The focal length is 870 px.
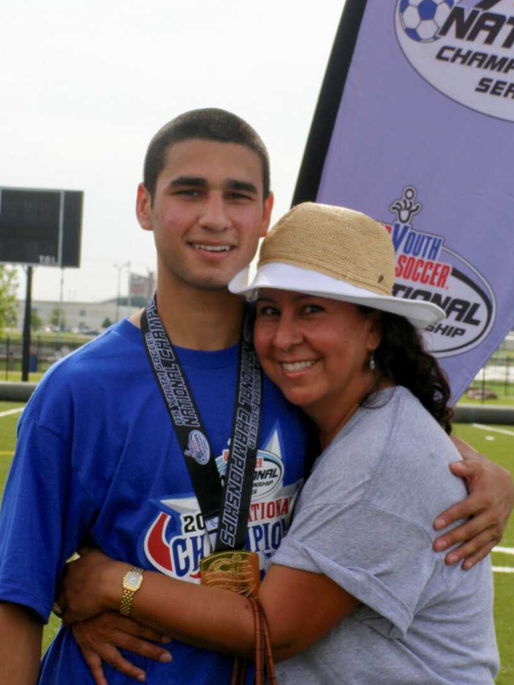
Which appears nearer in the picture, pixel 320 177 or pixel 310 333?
pixel 310 333

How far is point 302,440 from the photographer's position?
6.64 ft

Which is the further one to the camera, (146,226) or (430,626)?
(146,226)

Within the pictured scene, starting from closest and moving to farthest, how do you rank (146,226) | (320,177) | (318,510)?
(318,510), (146,226), (320,177)

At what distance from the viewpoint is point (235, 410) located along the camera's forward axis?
6.32ft

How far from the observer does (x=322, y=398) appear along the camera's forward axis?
1.94 m

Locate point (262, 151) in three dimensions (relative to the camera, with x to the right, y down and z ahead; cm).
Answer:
(1, -46, 209)

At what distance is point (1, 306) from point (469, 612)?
45.6 meters

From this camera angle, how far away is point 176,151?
1.99m

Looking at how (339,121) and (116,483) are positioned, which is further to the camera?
(339,121)

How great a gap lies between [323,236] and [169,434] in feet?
1.80

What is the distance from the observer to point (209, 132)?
199 centimetres

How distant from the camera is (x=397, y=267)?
254 centimetres

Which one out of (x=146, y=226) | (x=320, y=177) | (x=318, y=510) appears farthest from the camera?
(x=320, y=177)

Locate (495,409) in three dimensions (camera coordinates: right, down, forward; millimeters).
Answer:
(4337, 1208, 15676)

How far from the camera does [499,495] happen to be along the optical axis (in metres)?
1.97

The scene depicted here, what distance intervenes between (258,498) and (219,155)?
0.78 meters

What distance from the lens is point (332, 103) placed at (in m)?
2.44

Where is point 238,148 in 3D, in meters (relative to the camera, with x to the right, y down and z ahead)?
(-0.04, -0.45, 2.01)

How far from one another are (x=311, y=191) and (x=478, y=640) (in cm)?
131

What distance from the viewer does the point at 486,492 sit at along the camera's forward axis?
1.89 meters

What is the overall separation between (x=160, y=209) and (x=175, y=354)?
0.34 metres

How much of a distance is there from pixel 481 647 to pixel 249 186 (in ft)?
3.75
